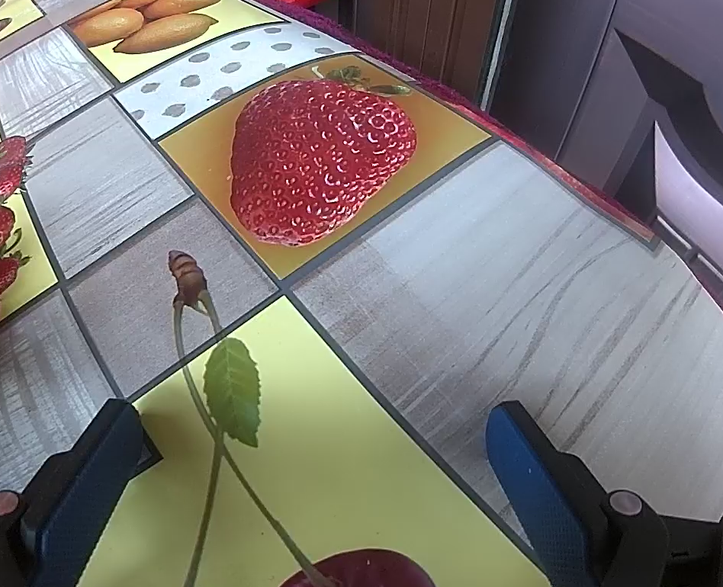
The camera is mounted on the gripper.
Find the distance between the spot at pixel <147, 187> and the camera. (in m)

~0.15 meters

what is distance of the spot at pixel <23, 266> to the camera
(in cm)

~13 centimeters

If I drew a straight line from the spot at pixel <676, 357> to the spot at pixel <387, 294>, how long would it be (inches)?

~4 inches

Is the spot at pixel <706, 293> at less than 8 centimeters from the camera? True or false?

false

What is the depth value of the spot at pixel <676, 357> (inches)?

~5 inches

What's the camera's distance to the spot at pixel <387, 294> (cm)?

~13 centimeters

